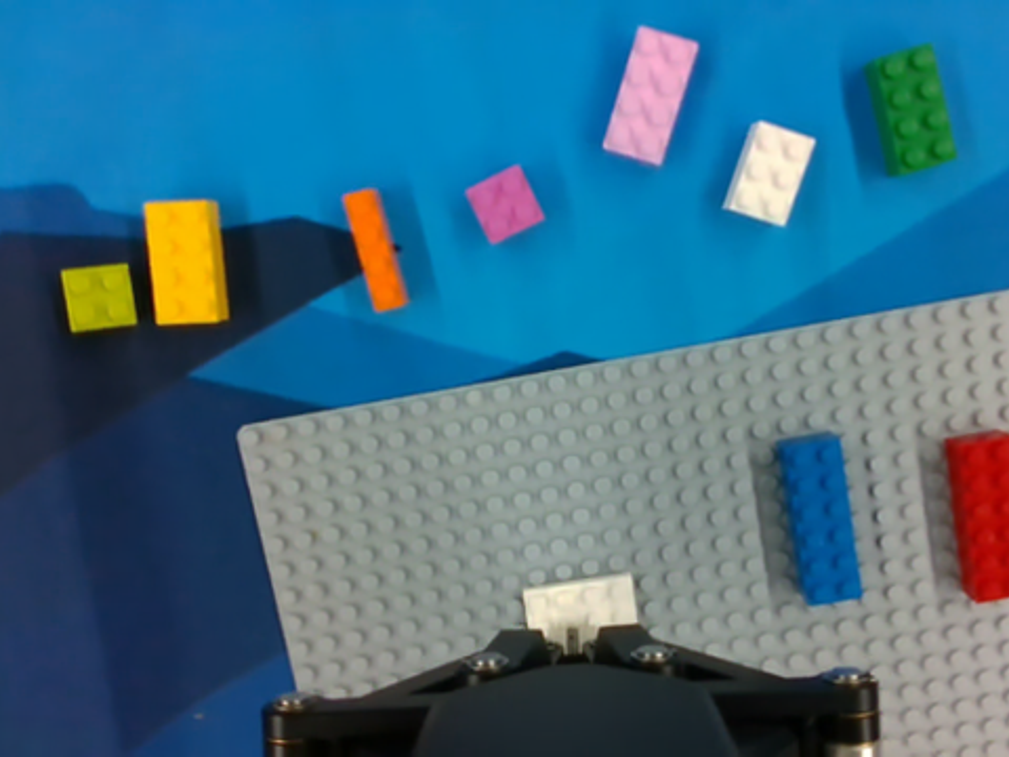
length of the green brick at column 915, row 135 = 3.1cm
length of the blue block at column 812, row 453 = 4.7cm
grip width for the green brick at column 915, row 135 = 1.8cm
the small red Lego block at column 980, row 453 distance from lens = 26.7cm
